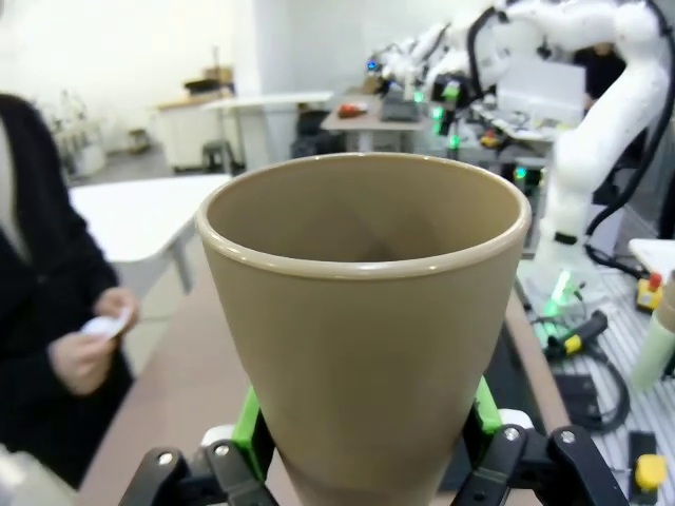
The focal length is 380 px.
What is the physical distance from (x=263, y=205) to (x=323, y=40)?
492.4cm

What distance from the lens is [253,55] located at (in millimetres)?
3274

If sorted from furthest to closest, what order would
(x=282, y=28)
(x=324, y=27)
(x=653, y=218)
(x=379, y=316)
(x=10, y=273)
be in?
(x=324, y=27), (x=282, y=28), (x=653, y=218), (x=10, y=273), (x=379, y=316)

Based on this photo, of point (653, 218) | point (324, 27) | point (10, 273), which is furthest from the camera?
point (324, 27)

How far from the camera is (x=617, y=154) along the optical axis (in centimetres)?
60.2

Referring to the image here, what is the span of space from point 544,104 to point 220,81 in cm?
328.9

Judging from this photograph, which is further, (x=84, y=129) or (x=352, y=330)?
(x=84, y=129)

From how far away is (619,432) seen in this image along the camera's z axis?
50.2 cm

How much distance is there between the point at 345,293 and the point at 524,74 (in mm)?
2394

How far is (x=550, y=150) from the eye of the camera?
2.01 m

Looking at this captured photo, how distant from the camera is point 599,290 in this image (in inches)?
31.93

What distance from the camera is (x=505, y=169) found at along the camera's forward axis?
2087 millimetres

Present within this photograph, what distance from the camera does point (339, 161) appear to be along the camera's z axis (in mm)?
120

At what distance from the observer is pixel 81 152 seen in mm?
4337

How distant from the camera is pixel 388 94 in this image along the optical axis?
2.20 meters

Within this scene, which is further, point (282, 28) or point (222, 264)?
point (282, 28)

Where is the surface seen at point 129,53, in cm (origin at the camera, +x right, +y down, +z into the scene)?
(-276.0, -274.4, 409.3)

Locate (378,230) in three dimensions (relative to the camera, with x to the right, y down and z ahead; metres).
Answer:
(0.014, -0.010, 0.128)

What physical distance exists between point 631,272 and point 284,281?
1106 mm

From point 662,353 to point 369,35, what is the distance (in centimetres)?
465.2

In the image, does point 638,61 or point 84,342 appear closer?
point 84,342

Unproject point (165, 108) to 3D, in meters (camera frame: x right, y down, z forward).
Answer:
(-1.881, -1.660, 3.723)

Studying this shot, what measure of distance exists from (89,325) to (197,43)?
4656 millimetres
